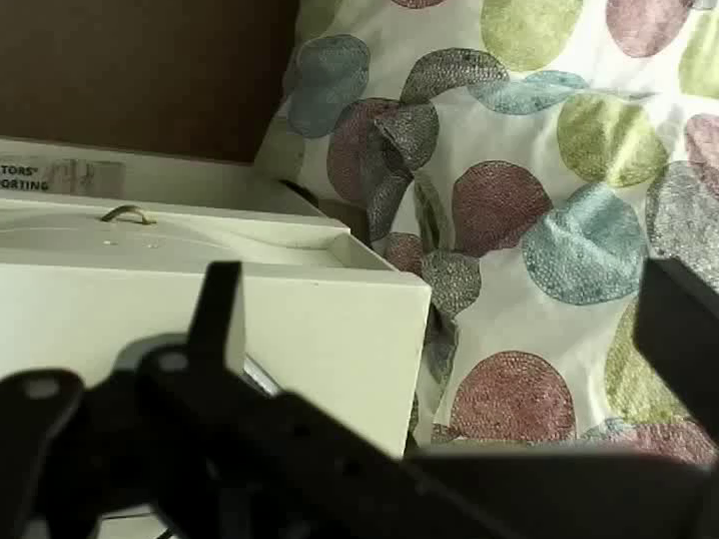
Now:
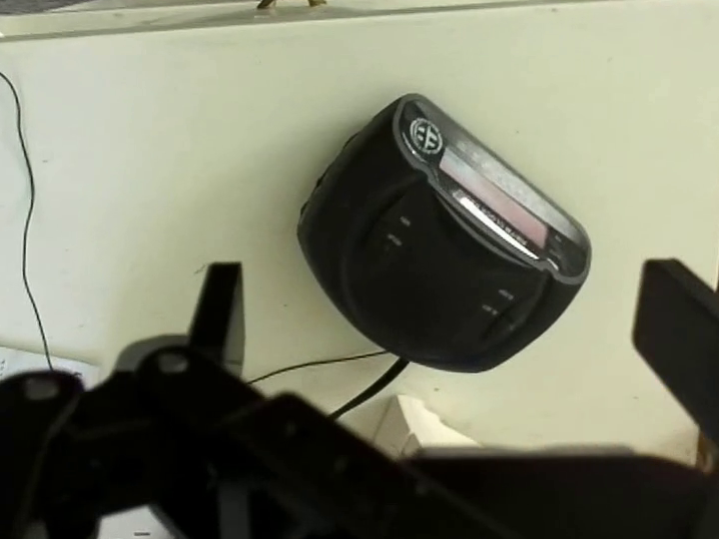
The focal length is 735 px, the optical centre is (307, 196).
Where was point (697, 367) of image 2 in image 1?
on the gripper
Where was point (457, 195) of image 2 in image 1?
hidden
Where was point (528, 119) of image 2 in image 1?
[292, 351]
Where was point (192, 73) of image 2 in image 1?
[62, 297]
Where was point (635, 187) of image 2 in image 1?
[355, 401]
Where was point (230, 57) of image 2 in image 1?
[93, 289]
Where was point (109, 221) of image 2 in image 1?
out of view
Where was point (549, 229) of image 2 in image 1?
hidden
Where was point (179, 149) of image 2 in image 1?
[41, 350]
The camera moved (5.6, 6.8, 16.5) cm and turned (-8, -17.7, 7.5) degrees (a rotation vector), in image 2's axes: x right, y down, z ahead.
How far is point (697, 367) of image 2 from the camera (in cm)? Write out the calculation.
In image 1: it moves with the camera, so can't triangulate
Depth ≈ 13.6 cm
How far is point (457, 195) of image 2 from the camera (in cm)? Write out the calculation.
In image 1: hidden, so can't triangulate
Depth ≈ 33.7 cm
